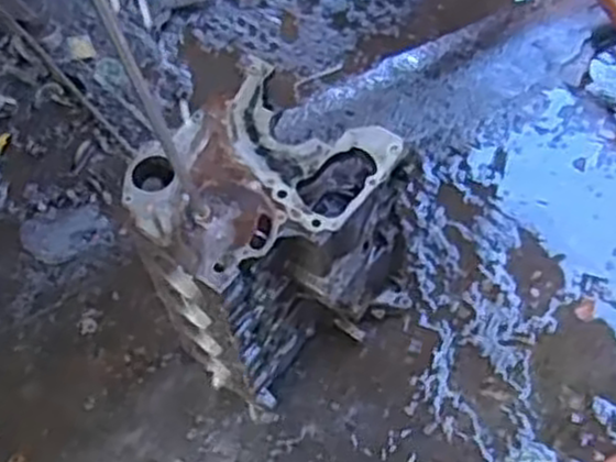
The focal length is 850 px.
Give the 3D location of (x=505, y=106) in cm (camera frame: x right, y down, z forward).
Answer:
(39.7, -25.1, 173.4)

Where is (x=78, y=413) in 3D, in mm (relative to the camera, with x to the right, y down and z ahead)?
(-390, 310, 1437)

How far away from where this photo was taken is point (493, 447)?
1.364 m

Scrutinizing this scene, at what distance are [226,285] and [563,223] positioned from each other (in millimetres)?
778

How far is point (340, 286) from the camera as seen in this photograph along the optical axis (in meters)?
1.220

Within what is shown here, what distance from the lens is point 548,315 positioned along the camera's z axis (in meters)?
1.477

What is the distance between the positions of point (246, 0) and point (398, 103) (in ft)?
1.564

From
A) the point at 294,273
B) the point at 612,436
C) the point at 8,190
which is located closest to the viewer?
the point at 294,273

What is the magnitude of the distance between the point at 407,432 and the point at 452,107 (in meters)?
0.687

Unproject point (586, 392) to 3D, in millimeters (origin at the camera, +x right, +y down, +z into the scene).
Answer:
(449, 260, 1393)

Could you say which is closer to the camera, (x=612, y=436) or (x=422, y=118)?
(x=612, y=436)

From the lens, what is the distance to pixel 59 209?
1.646 meters

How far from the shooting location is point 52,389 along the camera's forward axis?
145.5cm

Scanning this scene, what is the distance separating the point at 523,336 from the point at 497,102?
20.46 inches

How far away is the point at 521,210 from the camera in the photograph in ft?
5.227

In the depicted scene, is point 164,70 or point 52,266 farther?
point 164,70

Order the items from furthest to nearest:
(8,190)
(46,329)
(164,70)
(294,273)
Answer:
(164,70) > (8,190) > (46,329) > (294,273)

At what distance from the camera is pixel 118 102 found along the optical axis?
5.852ft

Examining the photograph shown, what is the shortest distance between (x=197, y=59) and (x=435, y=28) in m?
0.519

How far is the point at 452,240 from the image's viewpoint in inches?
61.50

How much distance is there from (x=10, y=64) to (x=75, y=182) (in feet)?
1.185

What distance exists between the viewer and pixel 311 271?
1181 millimetres

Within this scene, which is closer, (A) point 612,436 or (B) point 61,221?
(A) point 612,436
